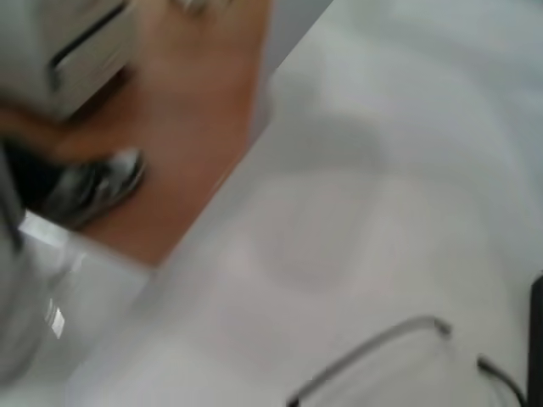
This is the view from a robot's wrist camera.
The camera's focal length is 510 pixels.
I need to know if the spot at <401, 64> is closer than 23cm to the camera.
no

